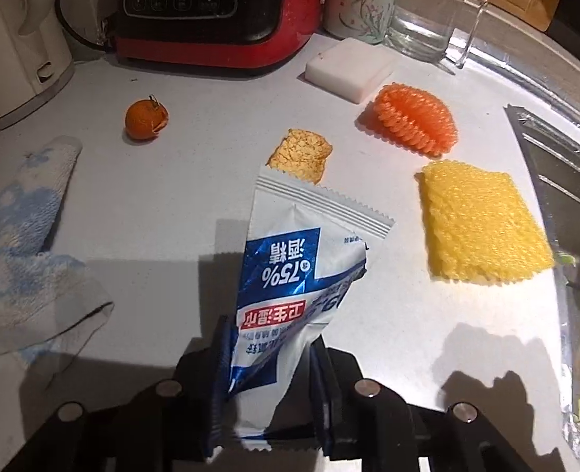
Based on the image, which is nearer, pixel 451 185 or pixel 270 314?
pixel 270 314

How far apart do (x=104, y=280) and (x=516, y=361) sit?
0.256 meters

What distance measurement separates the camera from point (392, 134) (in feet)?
0.825

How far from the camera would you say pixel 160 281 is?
16.5cm

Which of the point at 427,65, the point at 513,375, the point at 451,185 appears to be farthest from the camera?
the point at 427,65

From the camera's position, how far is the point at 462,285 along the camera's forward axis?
182 millimetres

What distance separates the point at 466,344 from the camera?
162mm

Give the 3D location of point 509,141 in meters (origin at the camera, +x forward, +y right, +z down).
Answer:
(0.280, 0.238, -0.103)

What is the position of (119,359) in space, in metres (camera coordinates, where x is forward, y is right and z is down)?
(0.139, -0.086, 0.062)

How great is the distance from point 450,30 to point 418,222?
0.305 meters

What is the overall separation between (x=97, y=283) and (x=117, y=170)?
0.095 m

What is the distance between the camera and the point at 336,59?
0.907 ft

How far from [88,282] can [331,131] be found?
19.9cm

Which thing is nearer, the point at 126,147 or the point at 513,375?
the point at 513,375

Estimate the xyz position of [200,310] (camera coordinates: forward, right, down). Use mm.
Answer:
(159, -46, 38)

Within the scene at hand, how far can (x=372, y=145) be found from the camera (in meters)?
0.241

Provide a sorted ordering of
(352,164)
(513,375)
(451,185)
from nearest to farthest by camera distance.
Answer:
(513,375), (451,185), (352,164)

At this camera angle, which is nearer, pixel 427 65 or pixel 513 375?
pixel 513 375

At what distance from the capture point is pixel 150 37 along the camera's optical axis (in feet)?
0.814

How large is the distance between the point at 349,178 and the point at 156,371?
169 mm

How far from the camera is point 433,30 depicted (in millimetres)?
326

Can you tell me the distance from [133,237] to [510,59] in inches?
21.67

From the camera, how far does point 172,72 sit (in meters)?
0.281
